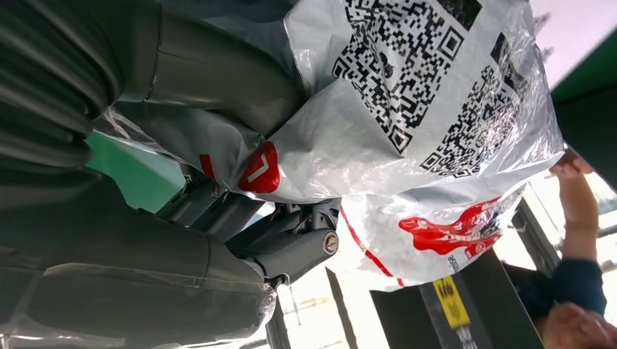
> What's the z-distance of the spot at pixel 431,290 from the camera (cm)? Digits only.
29.6
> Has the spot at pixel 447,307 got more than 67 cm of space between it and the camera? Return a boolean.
false
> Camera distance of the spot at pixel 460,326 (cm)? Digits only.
27.9
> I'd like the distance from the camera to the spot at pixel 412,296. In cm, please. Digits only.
29.7
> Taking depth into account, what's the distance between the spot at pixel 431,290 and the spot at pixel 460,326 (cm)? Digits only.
3.8
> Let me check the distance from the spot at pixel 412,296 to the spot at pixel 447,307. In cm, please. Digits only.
3.2
